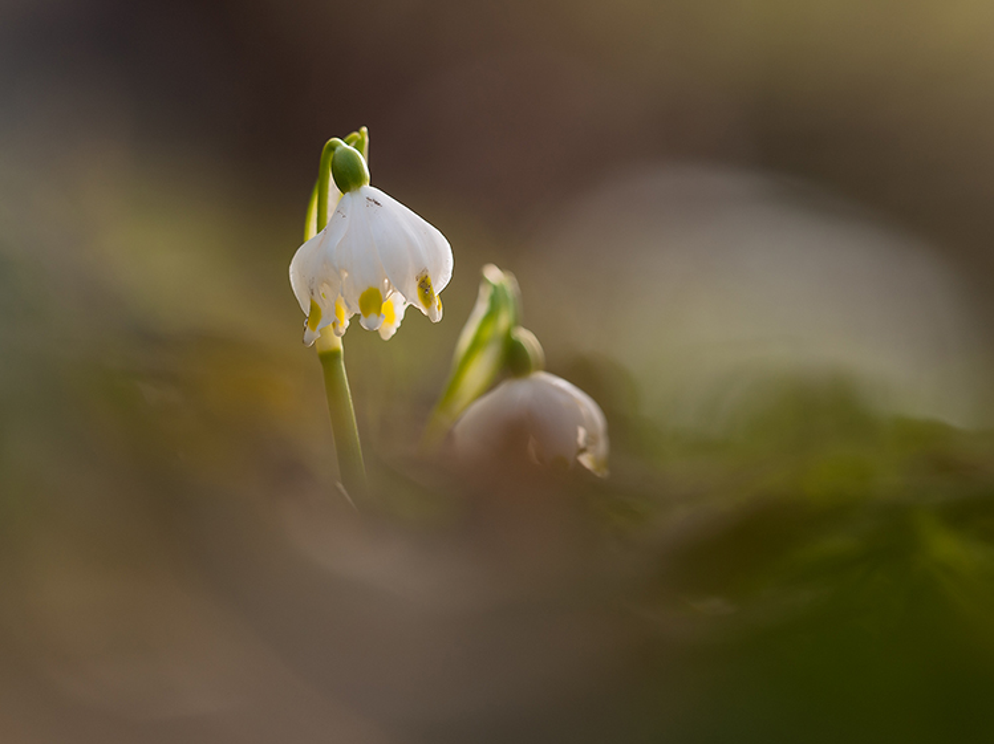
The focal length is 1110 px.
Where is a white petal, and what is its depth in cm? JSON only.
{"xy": [410, 252], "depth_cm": 14.9}
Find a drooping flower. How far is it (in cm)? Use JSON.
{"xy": [368, 260], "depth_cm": 14.6}
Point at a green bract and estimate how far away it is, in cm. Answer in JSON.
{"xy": [479, 346], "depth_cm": 16.9}
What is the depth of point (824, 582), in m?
0.07
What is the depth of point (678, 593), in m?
0.07
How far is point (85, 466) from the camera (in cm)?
7.4
